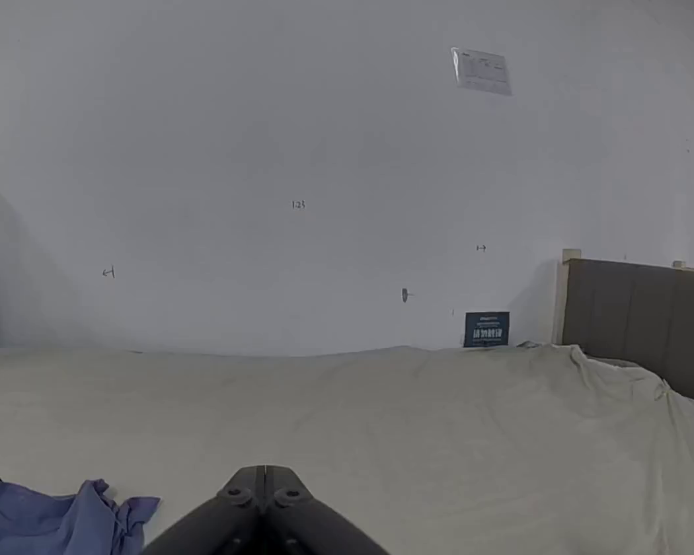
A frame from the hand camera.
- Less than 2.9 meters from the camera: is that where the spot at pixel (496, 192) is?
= Yes.
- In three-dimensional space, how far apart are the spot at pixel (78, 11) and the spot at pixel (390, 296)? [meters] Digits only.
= 1.60
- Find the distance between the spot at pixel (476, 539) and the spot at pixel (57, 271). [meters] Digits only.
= 1.39
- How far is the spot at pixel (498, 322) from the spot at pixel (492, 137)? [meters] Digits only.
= 0.63
